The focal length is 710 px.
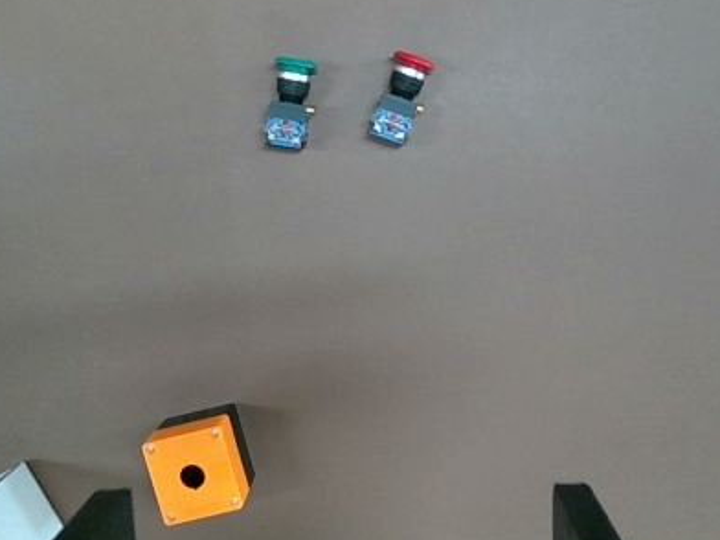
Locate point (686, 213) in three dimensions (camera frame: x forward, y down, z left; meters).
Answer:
(0.644, -0.052, -0.303)

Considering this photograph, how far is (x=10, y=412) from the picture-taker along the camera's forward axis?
700mm

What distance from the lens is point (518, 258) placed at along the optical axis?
65.7 cm

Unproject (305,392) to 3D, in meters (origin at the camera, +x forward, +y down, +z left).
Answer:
(0.685, 0.116, 0.051)

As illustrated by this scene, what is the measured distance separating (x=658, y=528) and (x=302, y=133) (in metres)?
0.511

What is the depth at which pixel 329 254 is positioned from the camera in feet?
2.180

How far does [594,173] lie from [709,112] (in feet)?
0.391

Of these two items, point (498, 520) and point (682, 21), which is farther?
point (498, 520)

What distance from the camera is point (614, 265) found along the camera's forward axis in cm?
65.4

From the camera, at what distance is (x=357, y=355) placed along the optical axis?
678mm

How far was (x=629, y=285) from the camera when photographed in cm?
65.6

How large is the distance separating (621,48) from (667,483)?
16.42 inches

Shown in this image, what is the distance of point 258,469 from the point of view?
69.8 cm

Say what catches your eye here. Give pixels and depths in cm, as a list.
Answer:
- orange box [195,465]: 64.5 cm

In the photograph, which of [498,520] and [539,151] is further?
[498,520]

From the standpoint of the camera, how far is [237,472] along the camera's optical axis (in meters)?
0.645

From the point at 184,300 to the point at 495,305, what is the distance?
0.955ft
